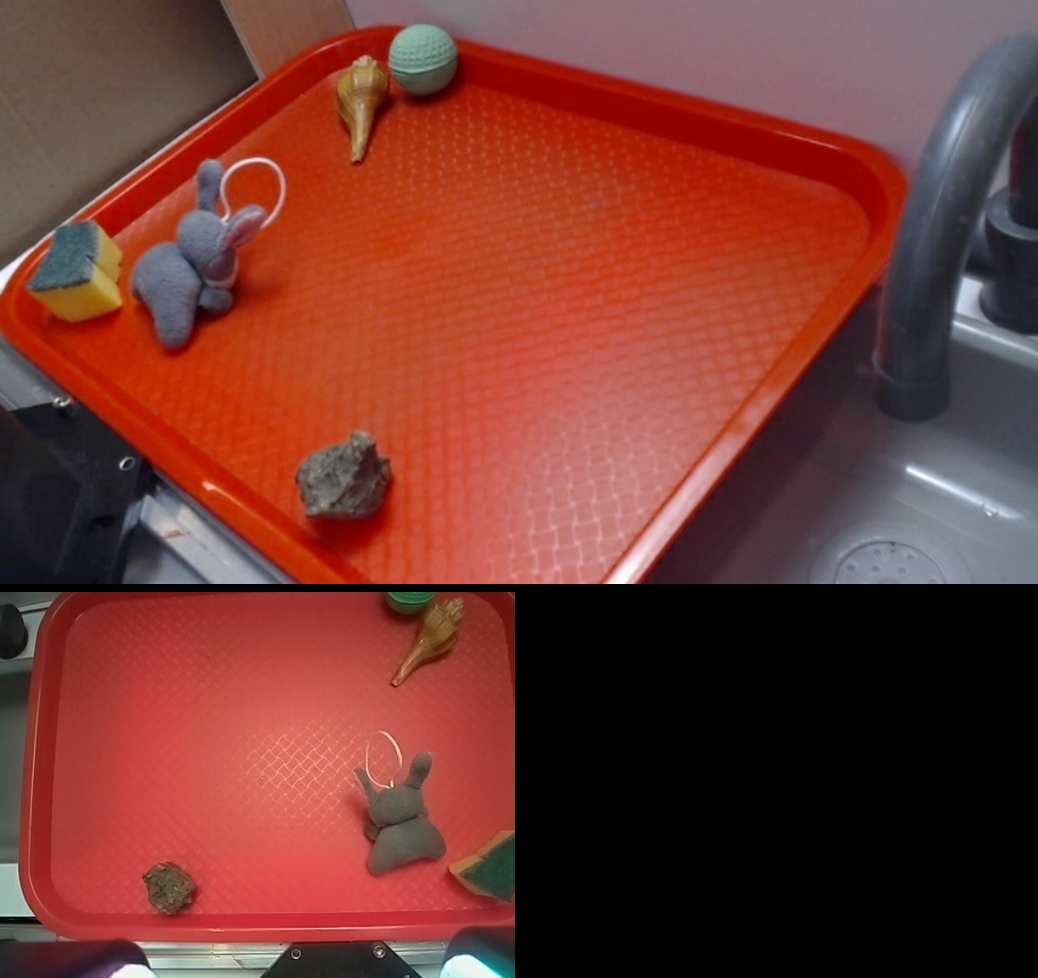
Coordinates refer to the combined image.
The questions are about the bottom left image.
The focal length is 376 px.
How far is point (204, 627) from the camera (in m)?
0.303
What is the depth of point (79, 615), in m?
0.308
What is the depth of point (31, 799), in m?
0.281
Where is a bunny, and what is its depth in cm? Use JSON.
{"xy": [398, 819], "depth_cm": 24.5}
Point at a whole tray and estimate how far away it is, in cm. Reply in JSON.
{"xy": [113, 686], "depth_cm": 30.1}
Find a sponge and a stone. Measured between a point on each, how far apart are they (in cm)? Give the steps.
Sponge: at (496, 864), depth ~ 25.0 cm
Stone: at (169, 885), depth ~ 26.1 cm
Gap across the image ~ 22.5 cm
Depth gap = 26.1 - 25.0 = 1.1 cm
Total distance = sqrt(gap across the image**2 + depth gap**2) = sqrt(22.5**2 + 1.1**2) = 22.5 cm
